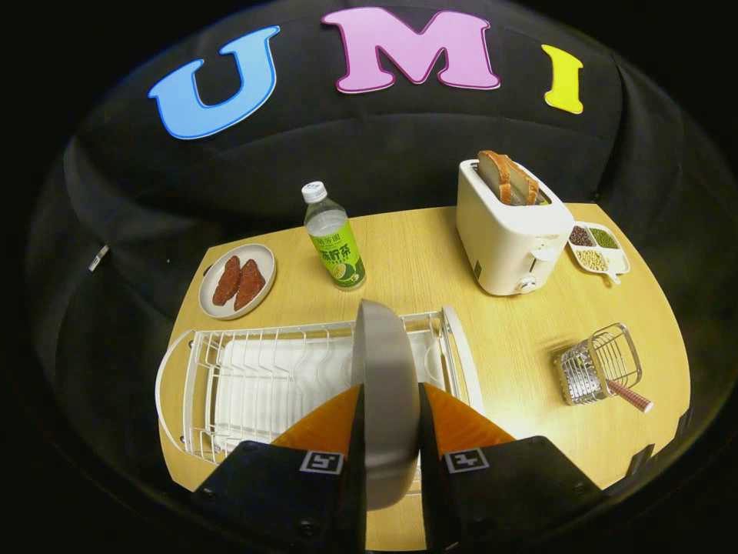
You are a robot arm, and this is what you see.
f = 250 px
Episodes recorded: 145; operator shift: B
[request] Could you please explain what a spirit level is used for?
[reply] A spirit level is used to check whether a surface is perfectly horizontal or vertical.
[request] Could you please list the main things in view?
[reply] Toaster with bread, bottle, plate of food, dish rack, wire basket, divided dish, letters, gripper
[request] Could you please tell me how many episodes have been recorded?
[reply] 145 episodes
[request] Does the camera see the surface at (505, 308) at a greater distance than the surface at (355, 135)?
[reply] No.
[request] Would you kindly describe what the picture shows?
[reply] A gripper holds a pale, rounded object above a wooden table set with a dish rack, a toaster, a bottle and food, with big colourful letters on a black cloth behind.
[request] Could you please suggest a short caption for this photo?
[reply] Gripper over a breakfast table
